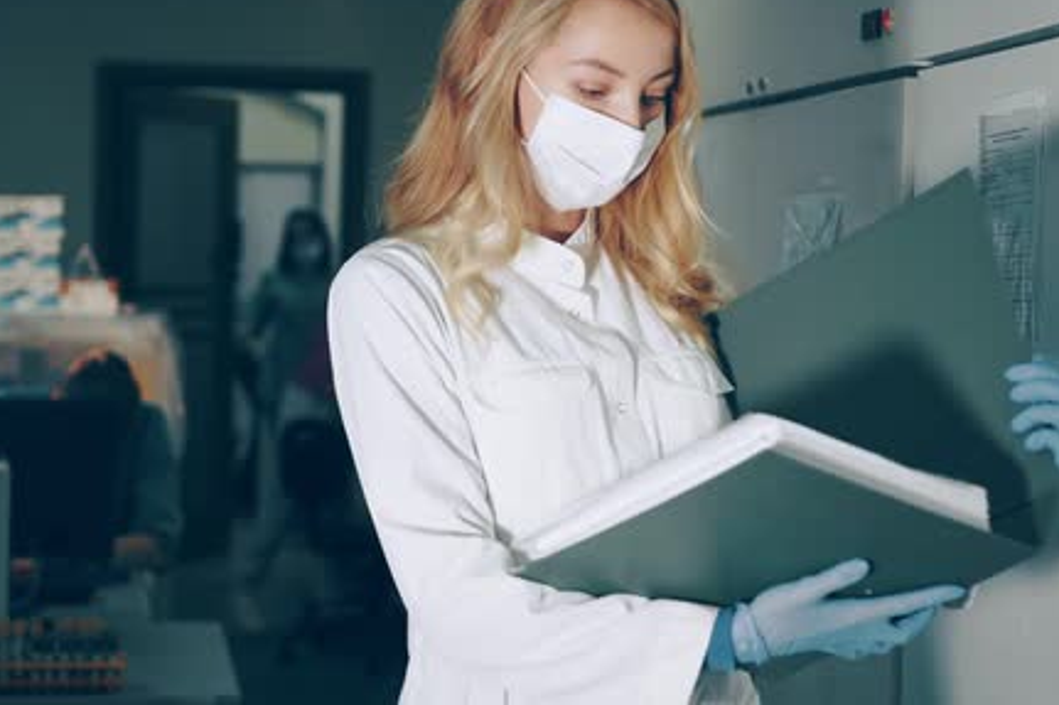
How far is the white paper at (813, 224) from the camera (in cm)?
241.0
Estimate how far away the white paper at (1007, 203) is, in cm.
182.2
